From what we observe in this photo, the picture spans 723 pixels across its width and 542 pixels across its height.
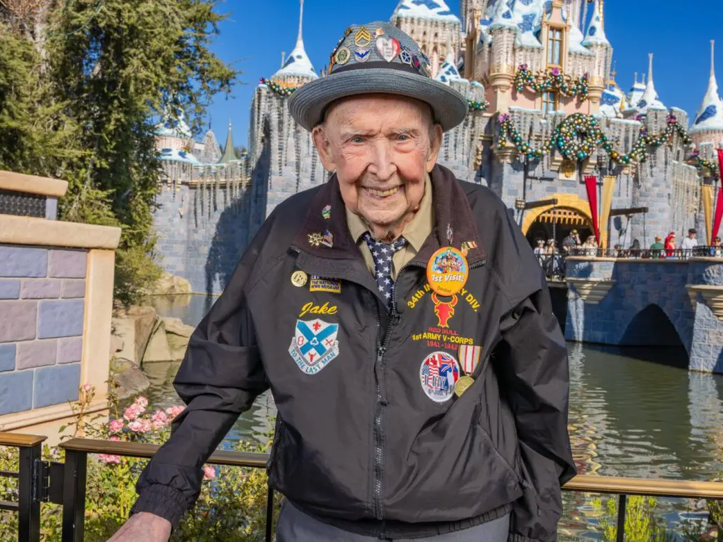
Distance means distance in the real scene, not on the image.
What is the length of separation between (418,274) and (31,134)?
35.3 feet

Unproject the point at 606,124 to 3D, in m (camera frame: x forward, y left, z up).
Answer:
(31.07, -11.21, 6.70)

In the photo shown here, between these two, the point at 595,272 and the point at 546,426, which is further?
the point at 595,272

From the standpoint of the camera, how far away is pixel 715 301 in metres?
16.6

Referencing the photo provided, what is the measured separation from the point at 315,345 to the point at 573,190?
30928 mm

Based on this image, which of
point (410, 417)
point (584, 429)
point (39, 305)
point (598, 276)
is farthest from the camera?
point (598, 276)

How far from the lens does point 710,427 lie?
40.0ft

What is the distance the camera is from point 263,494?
12.7ft

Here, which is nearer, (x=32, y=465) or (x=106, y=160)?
(x=32, y=465)

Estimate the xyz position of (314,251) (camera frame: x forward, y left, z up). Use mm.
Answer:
(1789, 122, 50)

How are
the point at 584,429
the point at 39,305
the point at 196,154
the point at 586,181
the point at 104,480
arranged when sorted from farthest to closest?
the point at 196,154 > the point at 586,181 > the point at 584,429 > the point at 39,305 > the point at 104,480

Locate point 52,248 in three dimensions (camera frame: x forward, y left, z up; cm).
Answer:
(487, 218, 16)

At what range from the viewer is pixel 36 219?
4683 millimetres

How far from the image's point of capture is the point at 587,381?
53.0 feet

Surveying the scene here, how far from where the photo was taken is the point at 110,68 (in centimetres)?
1205

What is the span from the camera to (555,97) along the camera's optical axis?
32.2 m

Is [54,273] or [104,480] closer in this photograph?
[104,480]

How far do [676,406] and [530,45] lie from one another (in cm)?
2211

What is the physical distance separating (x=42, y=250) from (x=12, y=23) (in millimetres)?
8854

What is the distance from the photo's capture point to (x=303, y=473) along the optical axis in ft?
5.52

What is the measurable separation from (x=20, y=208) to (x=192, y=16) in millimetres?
9578

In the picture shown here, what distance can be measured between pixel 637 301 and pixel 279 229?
20710 millimetres

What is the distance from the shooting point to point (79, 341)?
5182mm
